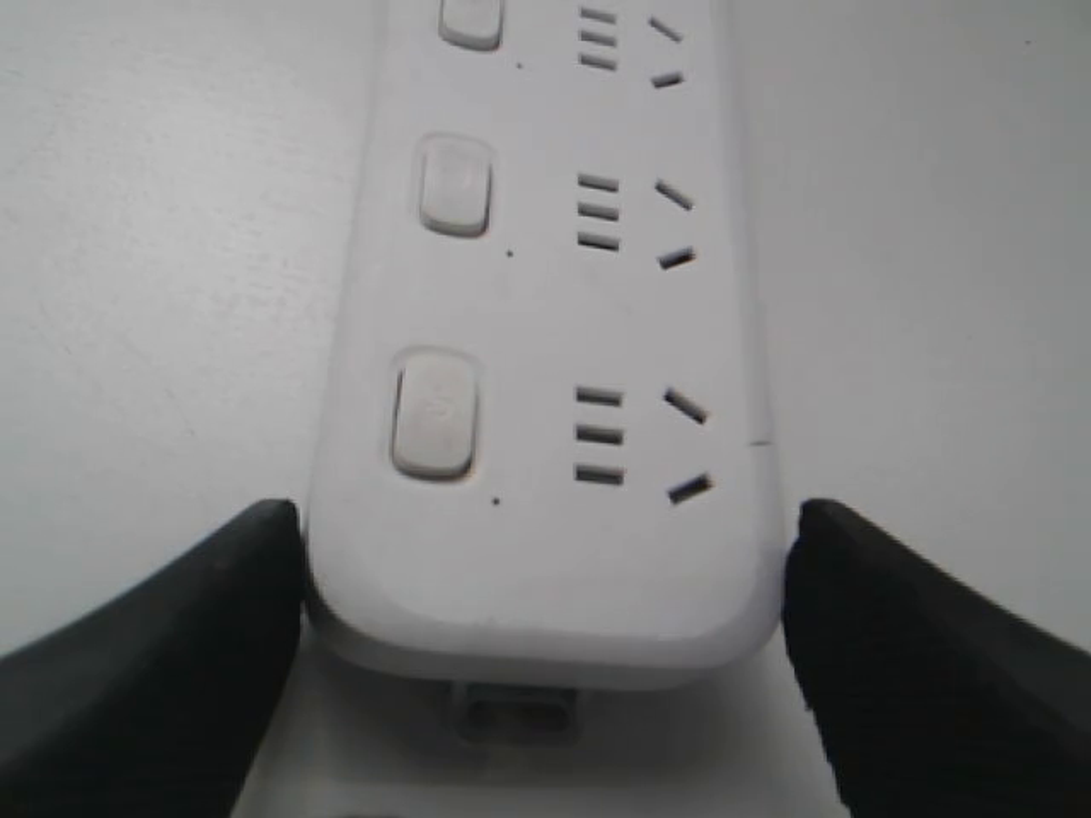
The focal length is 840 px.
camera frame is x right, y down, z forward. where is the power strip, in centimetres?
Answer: (0.1, 2.7, 11.6)
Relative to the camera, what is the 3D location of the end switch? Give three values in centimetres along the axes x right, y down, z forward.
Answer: (-1.6, 0.6, 12.3)
